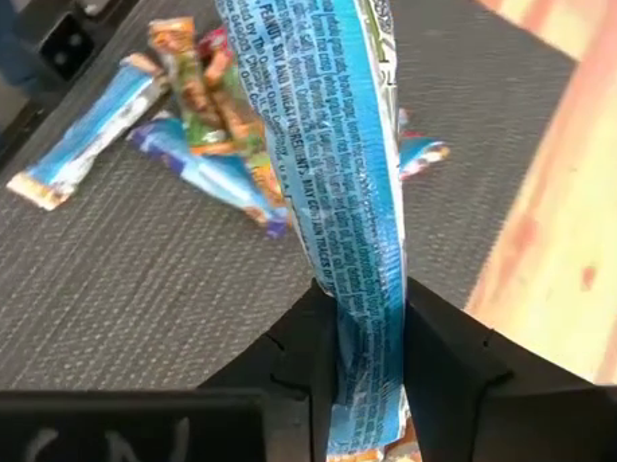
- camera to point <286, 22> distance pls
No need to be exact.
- 0.07 m
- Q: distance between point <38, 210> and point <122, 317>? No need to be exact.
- 0.10 m
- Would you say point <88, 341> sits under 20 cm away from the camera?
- nope
